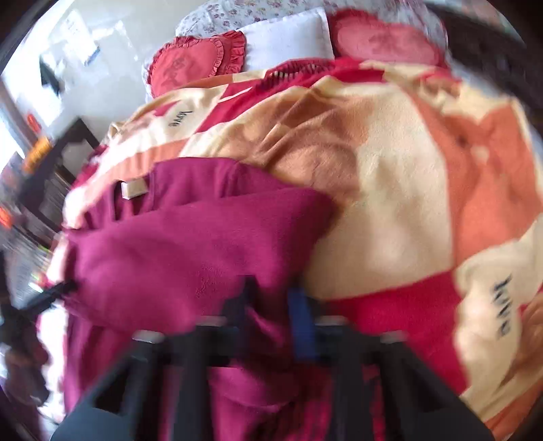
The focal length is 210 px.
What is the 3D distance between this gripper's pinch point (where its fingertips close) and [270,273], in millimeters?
17

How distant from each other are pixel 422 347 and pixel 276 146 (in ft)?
0.60

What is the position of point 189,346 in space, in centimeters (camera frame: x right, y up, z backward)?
(-2.9, -4.2, -6.1)

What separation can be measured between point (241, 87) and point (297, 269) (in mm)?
359

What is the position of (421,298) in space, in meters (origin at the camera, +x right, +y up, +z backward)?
(0.099, -0.047, -0.107)

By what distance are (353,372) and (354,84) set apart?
278 mm

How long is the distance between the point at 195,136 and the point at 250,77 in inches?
10.47

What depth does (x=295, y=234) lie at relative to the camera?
0.12 metres

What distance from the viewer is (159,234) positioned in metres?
0.15

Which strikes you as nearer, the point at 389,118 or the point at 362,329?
the point at 362,329

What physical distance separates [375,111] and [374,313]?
0.18 metres

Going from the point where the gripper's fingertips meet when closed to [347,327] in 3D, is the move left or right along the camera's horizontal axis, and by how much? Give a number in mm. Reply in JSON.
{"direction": "right", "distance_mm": 28}

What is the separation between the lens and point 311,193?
0.13 m

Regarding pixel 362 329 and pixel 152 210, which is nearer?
pixel 362 329

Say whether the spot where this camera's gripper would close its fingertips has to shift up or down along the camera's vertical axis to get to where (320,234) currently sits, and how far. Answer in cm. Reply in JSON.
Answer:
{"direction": "up", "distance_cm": 3.2}

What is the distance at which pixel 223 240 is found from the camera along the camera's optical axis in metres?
0.13

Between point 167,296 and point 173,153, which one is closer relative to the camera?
point 167,296

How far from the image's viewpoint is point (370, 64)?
24.1 cm

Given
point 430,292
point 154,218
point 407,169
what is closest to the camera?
point 430,292

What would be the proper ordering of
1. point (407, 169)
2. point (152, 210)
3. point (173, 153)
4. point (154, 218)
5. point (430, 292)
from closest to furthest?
point (430, 292) < point (407, 169) < point (154, 218) < point (152, 210) < point (173, 153)

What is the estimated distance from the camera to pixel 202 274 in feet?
0.44

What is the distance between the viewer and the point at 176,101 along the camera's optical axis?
1.098 ft

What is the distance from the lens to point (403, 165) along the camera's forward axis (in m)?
0.14

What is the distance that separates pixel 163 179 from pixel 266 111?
0.408 feet

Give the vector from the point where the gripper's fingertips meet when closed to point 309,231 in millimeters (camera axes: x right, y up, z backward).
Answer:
(22, 34, -1)

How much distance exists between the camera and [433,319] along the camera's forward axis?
10.0 cm

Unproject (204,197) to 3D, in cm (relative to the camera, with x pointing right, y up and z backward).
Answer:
(-5.7, 2.6, -17.0)
